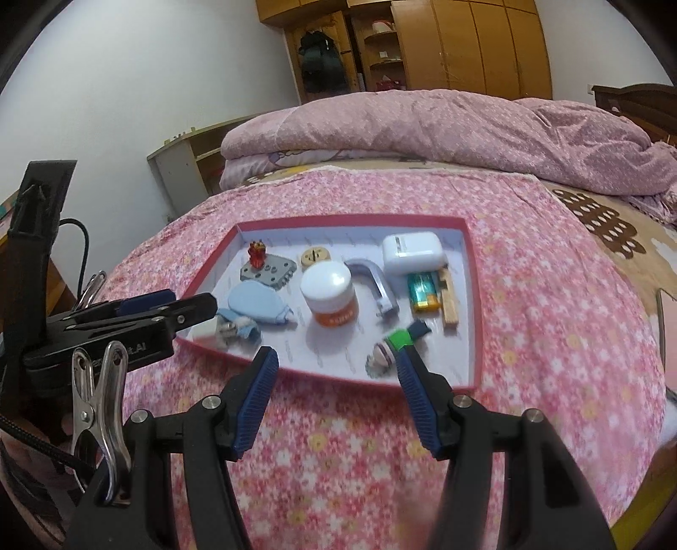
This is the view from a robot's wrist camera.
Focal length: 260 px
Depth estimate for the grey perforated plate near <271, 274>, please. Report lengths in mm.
272 mm from the camera.
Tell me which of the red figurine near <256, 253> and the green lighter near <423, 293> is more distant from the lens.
The red figurine is farther.
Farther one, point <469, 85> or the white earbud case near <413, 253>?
Point <469, 85> is deeper.
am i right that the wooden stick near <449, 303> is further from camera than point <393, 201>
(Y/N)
N
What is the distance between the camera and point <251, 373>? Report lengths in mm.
Point <251, 373> sits about 93 mm away.
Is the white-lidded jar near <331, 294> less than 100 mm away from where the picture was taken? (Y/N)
N
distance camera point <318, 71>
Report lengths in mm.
Roughly 2306 mm from the viewpoint.
